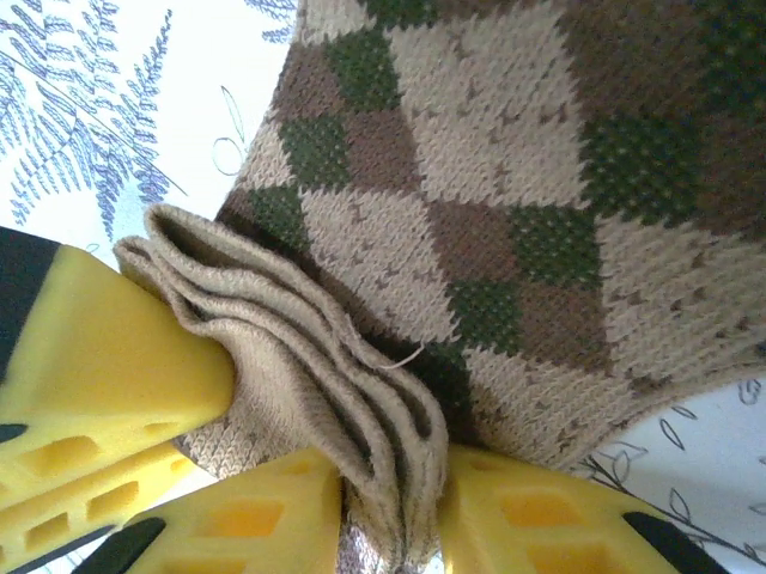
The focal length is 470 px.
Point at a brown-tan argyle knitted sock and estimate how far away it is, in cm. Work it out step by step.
Pixel: (315, 385)
Edges: (115, 250), (434, 527)
Apparent span = sqrt((434 - 115)**2 + (527 - 250)**2) = 422 px
Real span ~ 7.9 cm
Depth = focal length * real span / apparent span = 470 * 7.9 / 422 = 8.8 cm
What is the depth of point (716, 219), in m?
0.062
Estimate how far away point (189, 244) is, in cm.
9.1
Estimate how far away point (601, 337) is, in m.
0.073
